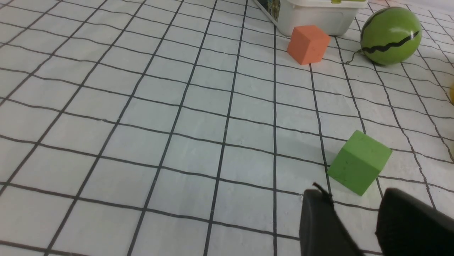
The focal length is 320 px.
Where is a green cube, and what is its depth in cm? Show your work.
Pixel: (358, 164)
Endpoints: (344, 185), (374, 139)
Size in the image = √((374 - 344)² + (185 - 139)²) = 55 px
True size ≈ 4.8 cm
Distance = focal length × true size / size in the image = 320 × 4.8 / 55 = 27.9 cm
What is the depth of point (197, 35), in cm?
42.6
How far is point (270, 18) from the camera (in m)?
0.50
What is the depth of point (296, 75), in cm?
40.0
